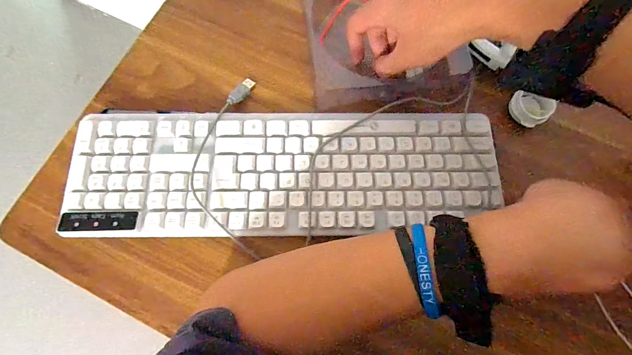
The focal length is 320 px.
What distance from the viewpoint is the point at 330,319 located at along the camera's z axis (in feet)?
0.951

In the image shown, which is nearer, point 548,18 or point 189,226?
point 548,18

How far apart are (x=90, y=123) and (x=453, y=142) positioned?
1.225 ft

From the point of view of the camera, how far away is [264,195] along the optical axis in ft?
1.023

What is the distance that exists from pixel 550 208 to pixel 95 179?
37.2 centimetres

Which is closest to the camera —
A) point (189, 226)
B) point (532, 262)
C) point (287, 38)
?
point (532, 262)

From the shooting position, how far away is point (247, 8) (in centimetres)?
40.3

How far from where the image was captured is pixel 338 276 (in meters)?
0.302

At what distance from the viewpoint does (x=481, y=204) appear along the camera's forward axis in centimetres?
30.8

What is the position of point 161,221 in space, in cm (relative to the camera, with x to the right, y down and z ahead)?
(-14.4, 4.1, 30.0)

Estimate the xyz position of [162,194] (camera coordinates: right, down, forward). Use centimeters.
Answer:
(-14.8, 1.6, 31.1)

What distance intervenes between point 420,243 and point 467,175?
147 millimetres

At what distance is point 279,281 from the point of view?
0.284 meters

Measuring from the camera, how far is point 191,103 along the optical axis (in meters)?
0.367

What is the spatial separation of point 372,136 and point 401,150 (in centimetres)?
3.3

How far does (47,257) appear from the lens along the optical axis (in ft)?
1.051

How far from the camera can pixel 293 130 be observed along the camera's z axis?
1.082 ft

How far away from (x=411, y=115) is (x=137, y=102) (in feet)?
0.993

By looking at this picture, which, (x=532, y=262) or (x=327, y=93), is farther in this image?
(x=327, y=93)

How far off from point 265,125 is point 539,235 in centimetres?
24.8

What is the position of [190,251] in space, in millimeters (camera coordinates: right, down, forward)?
(-126, 74, 322)

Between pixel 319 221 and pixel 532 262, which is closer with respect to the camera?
pixel 532 262

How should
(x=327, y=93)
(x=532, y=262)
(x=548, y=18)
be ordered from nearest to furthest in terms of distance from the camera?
1. (x=532, y=262)
2. (x=548, y=18)
3. (x=327, y=93)
